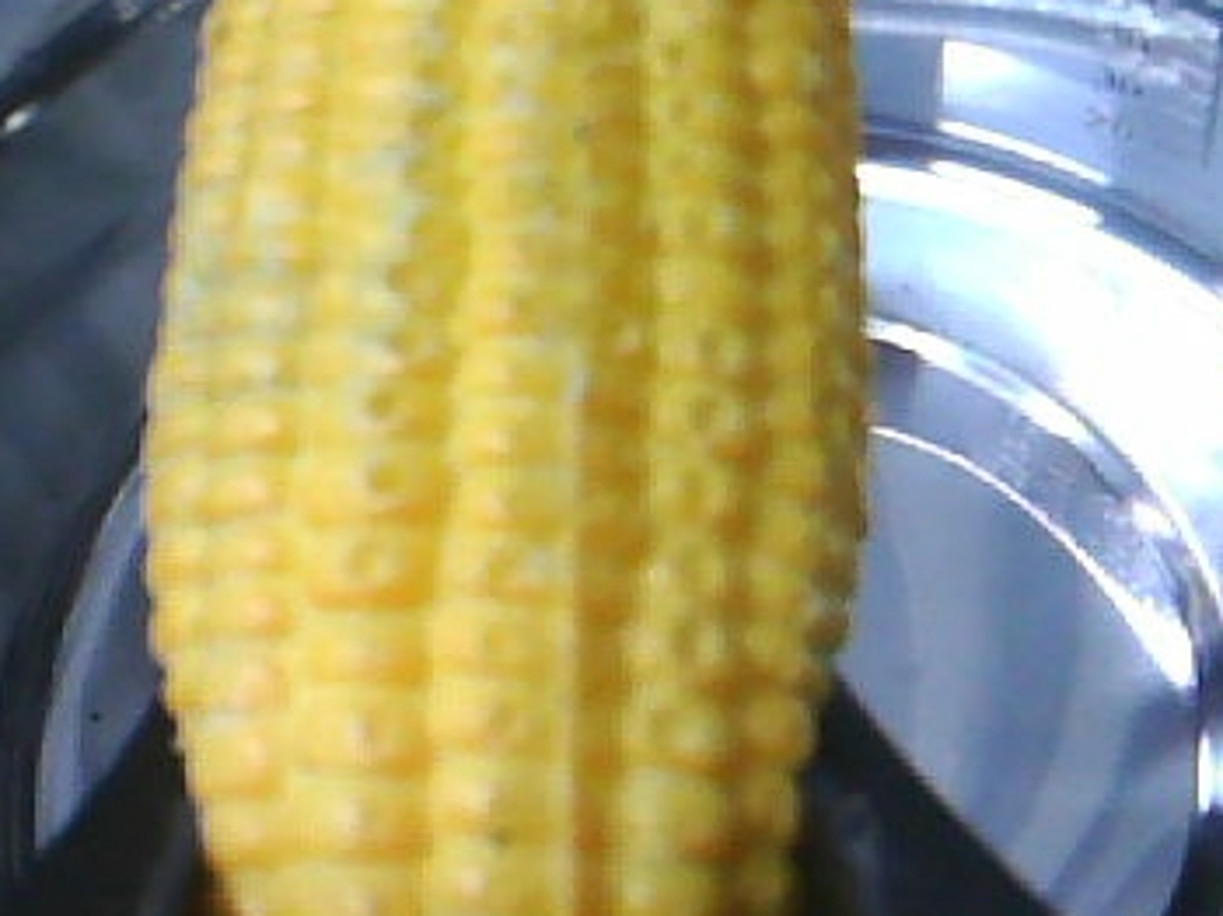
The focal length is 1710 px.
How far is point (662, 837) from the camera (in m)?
0.080
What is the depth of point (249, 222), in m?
0.093
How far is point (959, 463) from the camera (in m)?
0.265
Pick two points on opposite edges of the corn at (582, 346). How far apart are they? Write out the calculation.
True size ≈ 3.9 cm
Edges: (158, 346), (864, 346)
Size in pixels = 864 - 158 = 706 px
